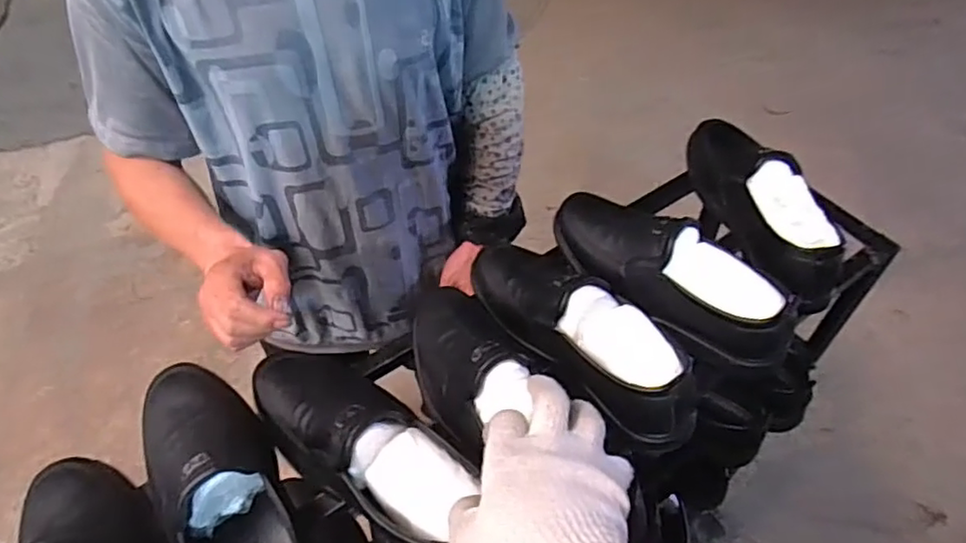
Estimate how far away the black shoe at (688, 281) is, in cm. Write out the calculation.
Edge pixels: (566, 197), (784, 356)
True span across the line of sight ≈ 26.6 cm
Span in the image = √((784 − 566)² + (356 − 197)²) = 270 px
Focal length ≈ 620 px
Depth = focal length × true span ÷ span in the image = 620 × 26.6 ÷ 270 = 61.1 cm
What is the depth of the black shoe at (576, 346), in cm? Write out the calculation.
Edge pixels: (483, 250), (687, 441)
True span across the line of sight ≈ 25.9 cm
Span in the image = √((687 − 483)² + (441 − 250)²) = 279 px
Depth = focal length × true span ÷ span in the image = 620 × 25.9 ÷ 279 = 57.6 cm
